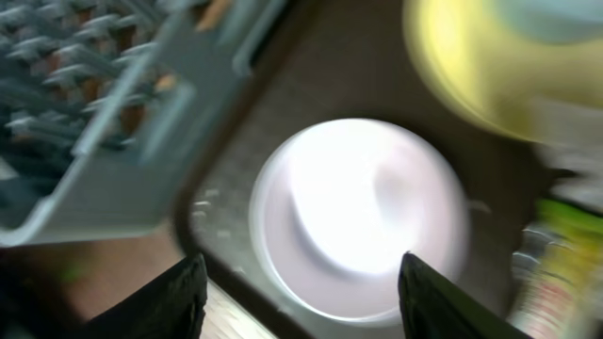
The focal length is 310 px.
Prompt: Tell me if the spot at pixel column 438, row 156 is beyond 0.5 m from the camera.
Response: No

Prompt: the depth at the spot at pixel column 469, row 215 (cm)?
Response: Roughly 21.1 cm from the viewpoint.

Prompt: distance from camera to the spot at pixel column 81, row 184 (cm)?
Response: 17.1 cm.

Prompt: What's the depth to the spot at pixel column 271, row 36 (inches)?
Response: That's 9.6 in.

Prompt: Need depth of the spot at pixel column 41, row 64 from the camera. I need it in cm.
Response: Roughly 28.3 cm from the viewpoint.

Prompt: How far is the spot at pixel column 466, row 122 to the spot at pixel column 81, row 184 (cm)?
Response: Roughly 25.3 cm in a straight line.

